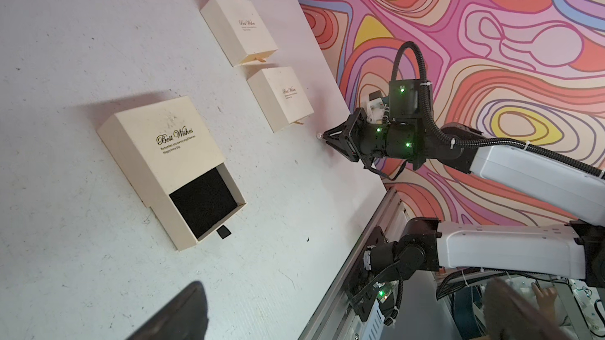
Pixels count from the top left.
Taken left-right from the claw, the box near x=165, y=151 is located 7 inches to the left.
Moving straight along its axis, the tool tip reaches the level of the box near x=165, y=151 after 7 inches.
